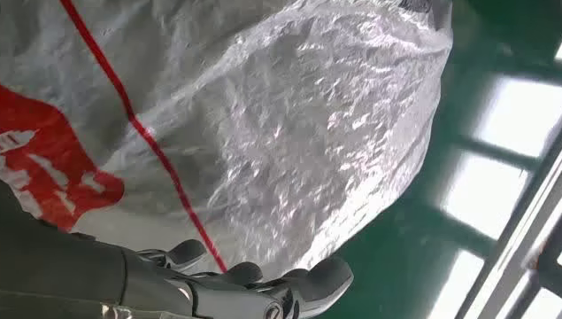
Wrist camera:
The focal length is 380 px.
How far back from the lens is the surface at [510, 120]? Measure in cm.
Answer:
44.6 cm
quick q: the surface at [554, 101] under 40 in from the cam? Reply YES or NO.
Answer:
YES
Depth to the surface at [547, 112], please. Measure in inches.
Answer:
18.6 in
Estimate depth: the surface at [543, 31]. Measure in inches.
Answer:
16.0 in
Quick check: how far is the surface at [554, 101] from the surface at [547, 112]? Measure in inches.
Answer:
0.6 in
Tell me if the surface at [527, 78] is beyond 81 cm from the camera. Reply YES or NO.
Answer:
NO
